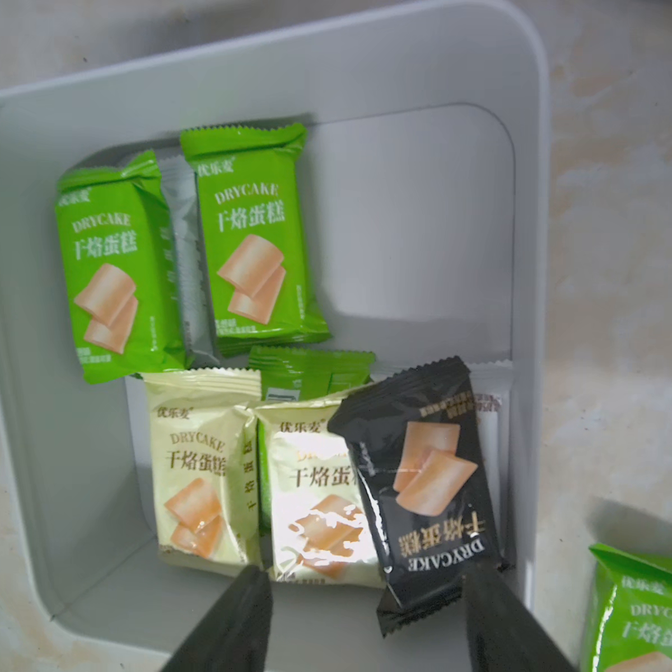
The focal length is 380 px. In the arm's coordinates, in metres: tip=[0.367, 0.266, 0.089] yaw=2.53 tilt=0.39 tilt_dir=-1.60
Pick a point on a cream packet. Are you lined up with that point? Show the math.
Cream packet: at (322, 493)
Going straight down, the gripper lands at: (395, 492)
Offset right in the picture ≈ -0.028 m
Offset up in the picture ≈ -0.006 m
Picture right, in the arm's axes = (cos(yaw), sin(yaw)) = (cos(2.53), sin(2.53)) = (-0.819, 0.574)
Picture up, in the arm's axes = (-sin(yaw), cos(yaw)) = (-0.574, -0.819)
Move = offset right × picture right + offset up × picture up = -0.028 × (-0.819, 0.574) + (-0.006) × (-0.574, -0.819) = (0.026, -0.011) m
Goal = tip + move = (0.367, 0.266) + (0.026, -0.011) = (0.393, 0.255) m
Length of the move = √(0.026² + (-0.011)²) = 0.028 m
Lined up (within 0.02 m)? 0.028 ≥ 0.02, so no
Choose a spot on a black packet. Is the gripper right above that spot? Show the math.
Black packet: at (428, 465)
Going straight down, the gripper lands at: (395, 492)
Offset right in the picture ≈ 0.011 m
Offset up in the picture ≈ 0.009 m
Picture right, in the arm's axes = (cos(yaw), sin(yaw)) = (cos(2.53), sin(2.53)) = (-0.819, 0.574)
Picture up, in the arm's axes = (-sin(yaw), cos(yaw)) = (-0.574, -0.819)
Move = offset right × picture right + offset up × picture up = 0.011 × (-0.819, 0.574) + 0.009 × (-0.574, -0.819) = (-0.014, -0.001) m
Goal = tip + move = (0.367, 0.266) + (-0.014, -0.001) = (0.353, 0.265) m
Length of the move = √((-0.014)² + (-0.001)²) = 0.014 m
Lined up (within 0.02 m)? 0.014 < 0.02, so yes
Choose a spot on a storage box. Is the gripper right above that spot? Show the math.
Storage box: at (7, 350)
Going straight down, the gripper lands at: (395, 492)
Offset right in the picture ≈ -0.141 m
Offset up in the picture ≈ 0.043 m
Picture right, in the arm's axes = (cos(yaw), sin(yaw)) = (cos(2.53), sin(2.53)) = (-0.819, 0.574)
Picture up, in the arm's axes = (-sin(yaw), cos(yaw)) = (-0.574, -0.819)
Move = offset right × picture right + offset up × picture up = -0.141 × (-0.819, 0.574) + 0.043 × (-0.574, -0.819) = (0.091, -0.116) m
Goal = tip + move = (0.367, 0.266) + (0.091, -0.116) = (0.458, 0.150) m
Length of the move = √(0.091² + (-0.116)²) = 0.147 m
Lined up (within 0.02 m)? 0.147 ≥ 0.02, so no
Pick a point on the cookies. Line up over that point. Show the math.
Cookies: at (246, 233)
Going straight down, the gripper lands at: (395, 492)
Offset right in the picture ≈ -0.061 m
Offset up in the picture ≈ 0.084 m
Picture right, in the arm's axes = (cos(yaw), sin(yaw)) = (cos(2.53), sin(2.53)) = (-0.819, 0.574)
Picture up, in the arm's axes = (-sin(yaw), cos(yaw)) = (-0.574, -0.819)
Move = offset right × picture right + offset up × picture up = -0.061 × (-0.819, 0.574) + 0.084 × (-0.574, -0.819) = (0.002, -0.104) m
Goal = tip + move = (0.367, 0.266) + (0.002, -0.104) = (0.369, 0.162) m
Length of the move = √(0.002² + (-0.104)²) = 0.104 m
Lined up before moving (within 0.02 m)? 0.104 ≥ 0.02, so no
